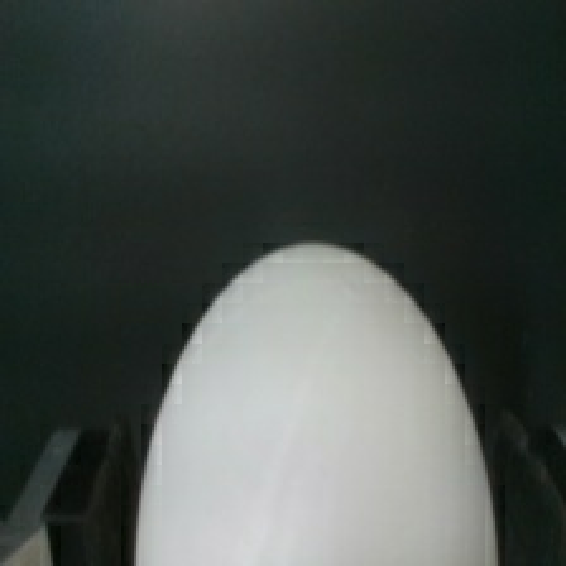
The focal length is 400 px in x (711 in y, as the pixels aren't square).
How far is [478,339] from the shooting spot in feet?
0.296

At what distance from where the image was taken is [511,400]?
0.295ft

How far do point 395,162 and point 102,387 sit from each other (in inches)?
3.69

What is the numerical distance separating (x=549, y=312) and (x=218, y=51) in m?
0.083

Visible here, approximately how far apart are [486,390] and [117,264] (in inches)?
3.91

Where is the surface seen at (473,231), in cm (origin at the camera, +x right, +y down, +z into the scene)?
(4.1, -0.6, 8.8)

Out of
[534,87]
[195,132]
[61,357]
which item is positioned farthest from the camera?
[61,357]

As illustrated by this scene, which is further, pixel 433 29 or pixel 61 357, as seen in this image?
pixel 61 357

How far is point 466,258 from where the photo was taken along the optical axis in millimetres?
89

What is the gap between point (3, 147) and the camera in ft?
0.405

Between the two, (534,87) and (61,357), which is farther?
(61,357)

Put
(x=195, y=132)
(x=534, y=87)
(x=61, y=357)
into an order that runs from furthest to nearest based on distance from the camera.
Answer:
(x=61, y=357)
(x=195, y=132)
(x=534, y=87)

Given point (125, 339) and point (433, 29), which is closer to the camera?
point (433, 29)

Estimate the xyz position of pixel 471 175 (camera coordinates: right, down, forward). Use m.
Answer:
(0.040, -0.013, 0.087)

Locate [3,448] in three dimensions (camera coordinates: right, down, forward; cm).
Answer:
(-9.8, 3.3, 13.9)

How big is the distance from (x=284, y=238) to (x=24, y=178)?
0.274ft

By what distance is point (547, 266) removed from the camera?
85mm

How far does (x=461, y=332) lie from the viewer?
0.091 m

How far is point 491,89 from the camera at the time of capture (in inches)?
3.30

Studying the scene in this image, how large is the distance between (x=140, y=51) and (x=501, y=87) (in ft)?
0.287

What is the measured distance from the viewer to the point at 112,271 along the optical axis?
0.384 ft

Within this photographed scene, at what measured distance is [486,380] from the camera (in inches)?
3.58
